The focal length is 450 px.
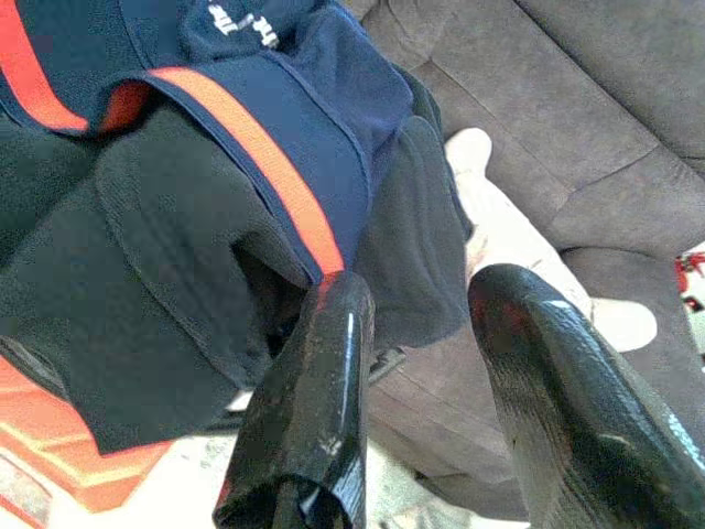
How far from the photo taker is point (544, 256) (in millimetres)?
705

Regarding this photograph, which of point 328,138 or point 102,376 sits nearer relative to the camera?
point 102,376

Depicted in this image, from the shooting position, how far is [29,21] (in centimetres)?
14.4

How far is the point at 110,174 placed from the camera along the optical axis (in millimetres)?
104

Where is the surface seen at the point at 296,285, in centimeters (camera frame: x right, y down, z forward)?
(-1.5, 0.7, 12.0)

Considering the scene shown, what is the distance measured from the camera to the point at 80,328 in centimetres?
11.1

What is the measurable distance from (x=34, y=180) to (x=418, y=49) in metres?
0.848

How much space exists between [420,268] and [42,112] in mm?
157

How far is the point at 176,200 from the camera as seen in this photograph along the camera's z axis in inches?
4.16

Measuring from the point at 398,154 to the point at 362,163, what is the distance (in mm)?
49

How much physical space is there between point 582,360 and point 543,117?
90.7 centimetres

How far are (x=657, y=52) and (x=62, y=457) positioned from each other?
105.2cm

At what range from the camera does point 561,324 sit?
6.9 centimetres

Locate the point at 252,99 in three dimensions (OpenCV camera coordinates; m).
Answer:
(-0.028, -0.044, 0.124)

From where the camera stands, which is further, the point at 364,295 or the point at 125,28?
the point at 125,28

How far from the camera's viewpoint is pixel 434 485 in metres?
0.964

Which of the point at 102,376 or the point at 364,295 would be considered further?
the point at 102,376

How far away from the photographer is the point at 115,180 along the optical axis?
0.104m

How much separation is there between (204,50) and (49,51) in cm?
5.4

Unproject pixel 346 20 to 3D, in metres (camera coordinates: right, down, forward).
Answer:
(-0.003, -0.108, 0.203)

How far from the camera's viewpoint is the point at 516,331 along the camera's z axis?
7.5cm

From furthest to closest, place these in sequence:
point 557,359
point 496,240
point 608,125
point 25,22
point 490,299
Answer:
point 608,125, point 496,240, point 25,22, point 490,299, point 557,359

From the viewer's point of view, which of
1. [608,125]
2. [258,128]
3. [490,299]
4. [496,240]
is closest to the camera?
[490,299]
